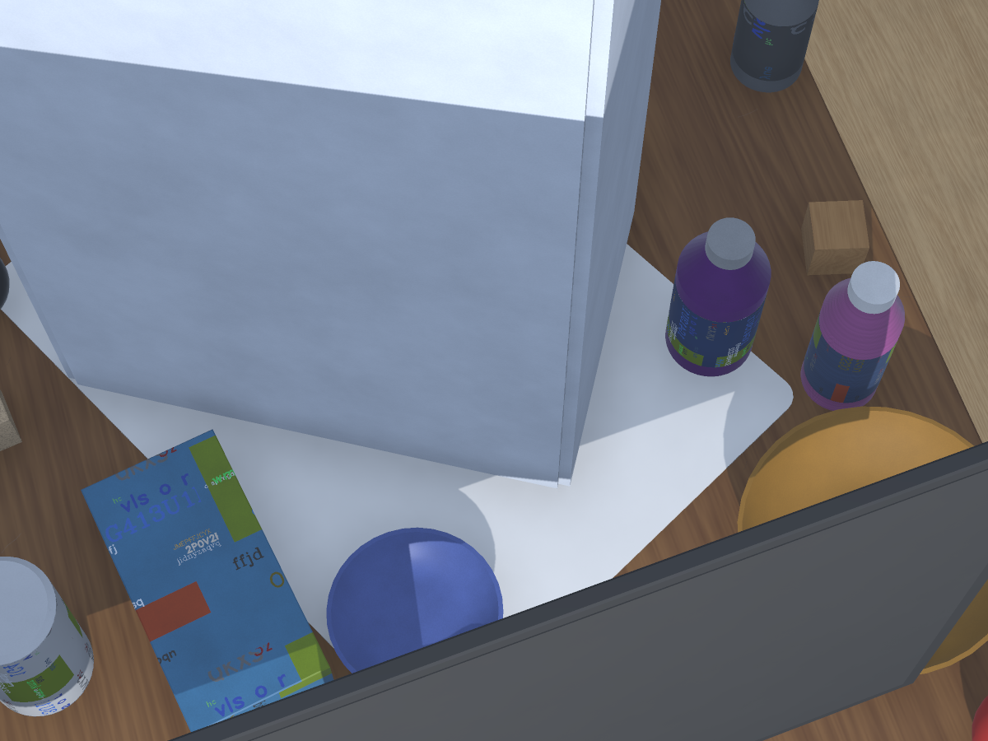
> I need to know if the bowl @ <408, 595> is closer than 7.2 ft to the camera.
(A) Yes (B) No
(A) Yes
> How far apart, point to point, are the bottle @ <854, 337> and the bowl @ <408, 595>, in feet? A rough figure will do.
1 ft.
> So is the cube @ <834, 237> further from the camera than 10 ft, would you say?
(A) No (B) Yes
(A) No
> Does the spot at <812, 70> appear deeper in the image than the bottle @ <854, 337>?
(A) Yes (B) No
(A) Yes
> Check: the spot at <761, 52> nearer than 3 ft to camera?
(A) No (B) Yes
(A) No
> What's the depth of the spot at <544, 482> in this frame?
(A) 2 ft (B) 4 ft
(B) 4 ft
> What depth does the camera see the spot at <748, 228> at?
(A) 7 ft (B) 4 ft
(B) 4 ft
